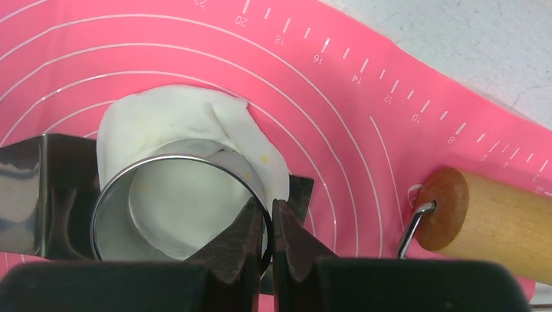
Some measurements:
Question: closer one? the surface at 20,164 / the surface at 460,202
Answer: The surface at 460,202.

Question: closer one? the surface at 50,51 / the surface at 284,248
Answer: The surface at 284,248.

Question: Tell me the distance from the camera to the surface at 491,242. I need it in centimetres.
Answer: 13.6 centimetres.

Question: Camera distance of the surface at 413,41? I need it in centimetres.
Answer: 15.2 centimetres.

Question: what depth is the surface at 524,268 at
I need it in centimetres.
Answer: 14.2 centimetres.

